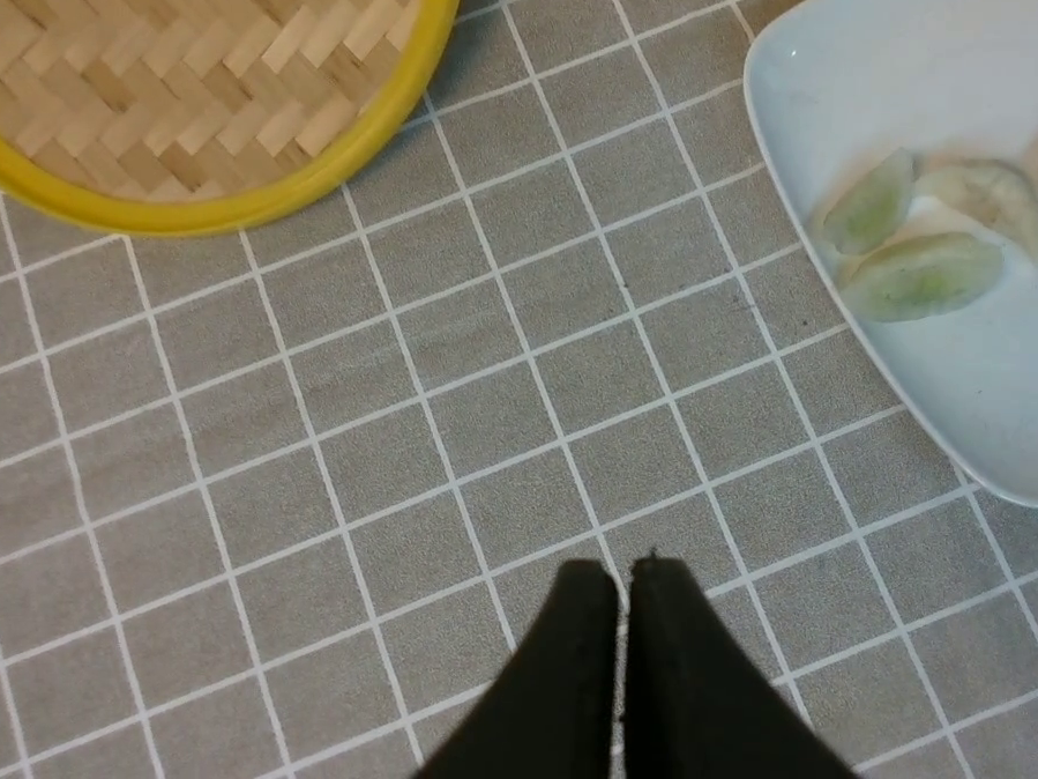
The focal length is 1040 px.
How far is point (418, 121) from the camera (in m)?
0.46
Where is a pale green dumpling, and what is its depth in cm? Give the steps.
Pixel: (864, 220)
Endpoints: (835, 247), (914, 168)
Apparent span = √((914 - 835)² + (247 - 168)²) = 112 px
Real span ≈ 4.5 cm
Depth = focal length · real span / apparent span = 1040 · 4.5 / 112 = 41.8 cm
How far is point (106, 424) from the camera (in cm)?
43.2
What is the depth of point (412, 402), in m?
0.43
